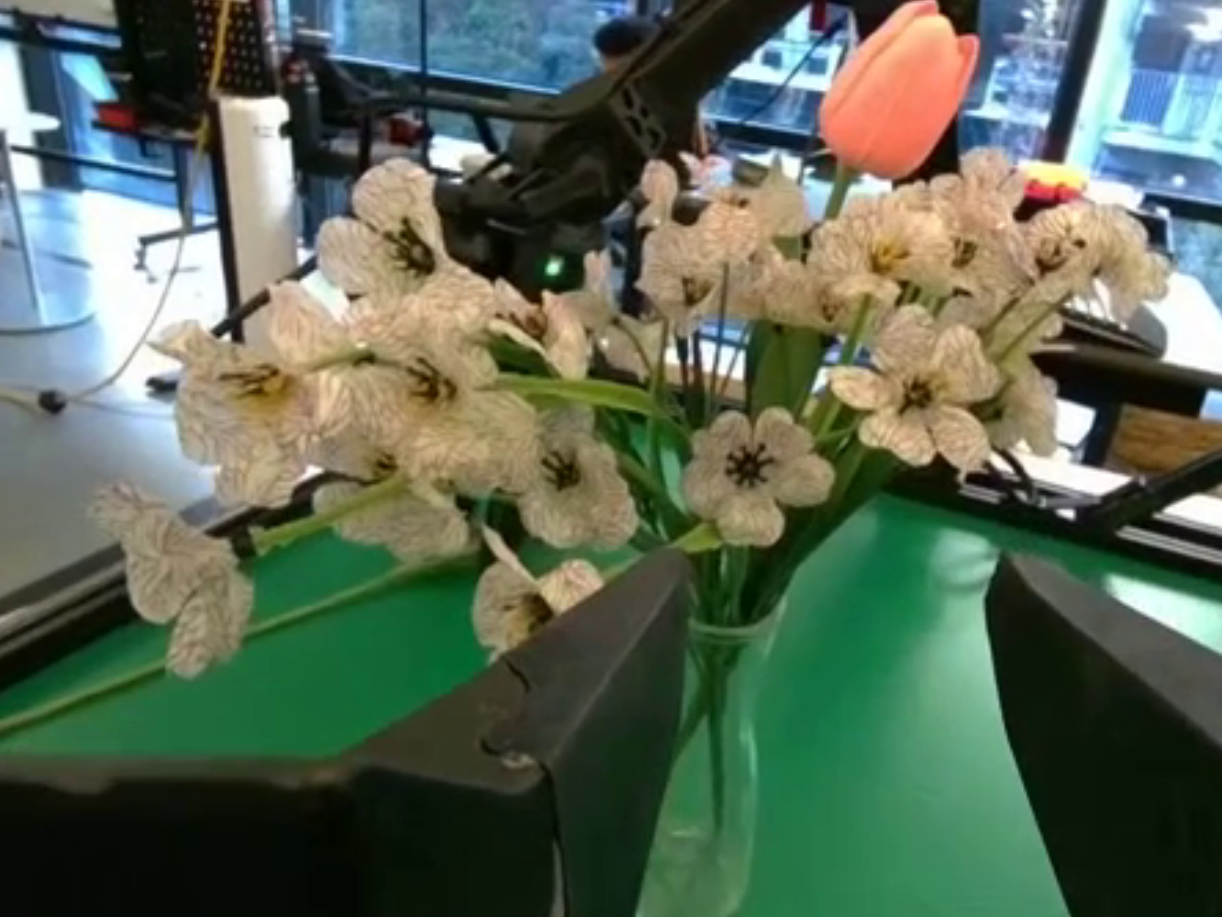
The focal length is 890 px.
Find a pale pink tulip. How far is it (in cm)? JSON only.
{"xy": [893, 100], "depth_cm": 24.5}
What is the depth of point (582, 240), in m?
0.503
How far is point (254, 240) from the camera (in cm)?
224.1
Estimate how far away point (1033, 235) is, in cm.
23.1
